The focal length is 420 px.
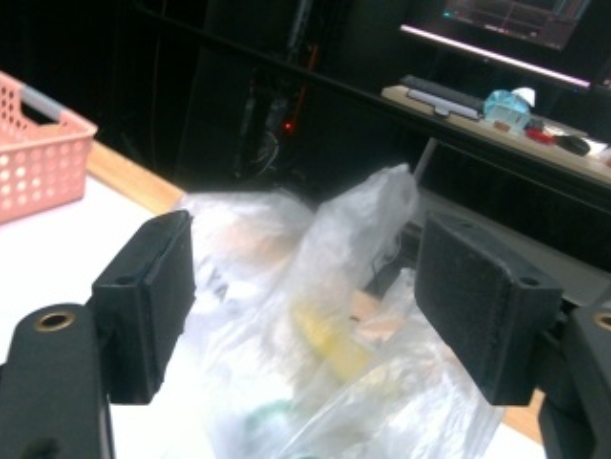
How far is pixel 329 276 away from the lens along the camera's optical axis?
26.2 centimetres

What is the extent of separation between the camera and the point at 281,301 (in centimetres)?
25.4

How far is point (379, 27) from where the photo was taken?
172.1cm

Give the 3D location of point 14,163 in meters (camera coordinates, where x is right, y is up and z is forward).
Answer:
(-0.268, 0.061, 0.359)

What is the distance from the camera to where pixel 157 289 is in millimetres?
73

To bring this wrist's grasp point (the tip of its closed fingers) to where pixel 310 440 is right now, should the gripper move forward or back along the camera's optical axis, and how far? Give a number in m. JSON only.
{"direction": "forward", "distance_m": 0.118}

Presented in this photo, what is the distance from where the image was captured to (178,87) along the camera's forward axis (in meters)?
1.38

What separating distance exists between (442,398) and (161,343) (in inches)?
8.44

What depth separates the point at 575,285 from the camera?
1.52 m

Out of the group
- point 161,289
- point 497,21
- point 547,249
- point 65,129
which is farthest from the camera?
point 547,249

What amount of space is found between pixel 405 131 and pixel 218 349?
1470mm

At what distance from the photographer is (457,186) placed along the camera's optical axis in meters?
1.58

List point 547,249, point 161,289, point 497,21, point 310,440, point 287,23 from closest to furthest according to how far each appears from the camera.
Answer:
point 161,289
point 310,440
point 497,21
point 547,249
point 287,23

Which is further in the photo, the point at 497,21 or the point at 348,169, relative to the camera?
the point at 348,169

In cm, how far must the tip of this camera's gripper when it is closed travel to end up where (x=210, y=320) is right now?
18.8

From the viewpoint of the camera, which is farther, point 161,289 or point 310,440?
point 310,440

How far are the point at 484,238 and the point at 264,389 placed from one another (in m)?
0.18

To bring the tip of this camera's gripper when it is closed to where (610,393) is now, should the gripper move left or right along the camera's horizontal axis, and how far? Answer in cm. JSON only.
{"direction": "right", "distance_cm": 3.9}

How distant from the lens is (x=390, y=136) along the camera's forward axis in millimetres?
1641

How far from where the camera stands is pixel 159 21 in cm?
120.4

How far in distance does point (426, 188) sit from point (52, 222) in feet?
4.70

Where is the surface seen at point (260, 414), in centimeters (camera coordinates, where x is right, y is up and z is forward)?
(-2.6, -10.5, 23.5)

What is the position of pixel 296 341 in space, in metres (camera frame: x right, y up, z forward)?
(-0.005, -0.065, 0.243)

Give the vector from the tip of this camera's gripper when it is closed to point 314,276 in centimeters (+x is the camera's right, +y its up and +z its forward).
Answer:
(0.5, -2.3, 14.8)

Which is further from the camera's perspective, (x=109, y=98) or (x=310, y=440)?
(x=109, y=98)

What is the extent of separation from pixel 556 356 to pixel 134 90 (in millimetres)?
1551

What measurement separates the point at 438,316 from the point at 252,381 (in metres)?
0.17
